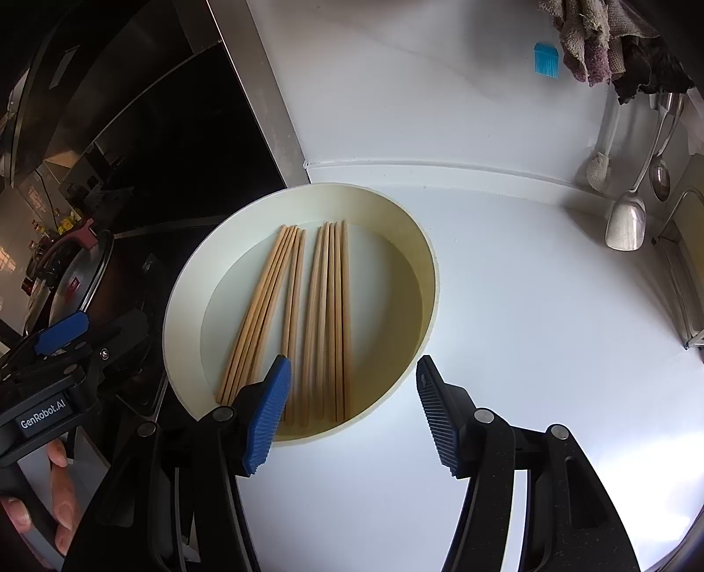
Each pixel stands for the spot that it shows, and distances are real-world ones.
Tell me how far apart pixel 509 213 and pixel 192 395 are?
0.450 metres

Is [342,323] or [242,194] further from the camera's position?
[242,194]

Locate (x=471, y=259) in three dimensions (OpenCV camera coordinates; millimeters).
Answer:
(143, -48, 304)

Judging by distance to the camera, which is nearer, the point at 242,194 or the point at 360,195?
the point at 360,195

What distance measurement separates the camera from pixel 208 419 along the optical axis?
0.071 m

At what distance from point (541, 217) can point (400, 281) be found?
0.847ft

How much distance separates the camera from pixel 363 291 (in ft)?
0.898

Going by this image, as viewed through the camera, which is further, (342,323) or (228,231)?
(228,231)

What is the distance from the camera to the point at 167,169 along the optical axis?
33.8cm

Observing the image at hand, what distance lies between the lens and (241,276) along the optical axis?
31.7 centimetres

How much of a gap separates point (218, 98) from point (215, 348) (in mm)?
300

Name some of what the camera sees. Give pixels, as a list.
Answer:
- spatula (627, 220)
- spoon (660, 175)

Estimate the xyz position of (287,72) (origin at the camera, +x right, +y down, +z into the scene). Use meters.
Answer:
(-0.089, -0.304, 0.258)

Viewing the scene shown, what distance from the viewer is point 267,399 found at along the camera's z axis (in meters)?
0.088

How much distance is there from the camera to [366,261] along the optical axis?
0.293m

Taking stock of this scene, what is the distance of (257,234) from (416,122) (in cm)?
26.3

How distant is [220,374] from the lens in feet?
0.828

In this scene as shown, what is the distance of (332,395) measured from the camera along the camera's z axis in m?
0.223
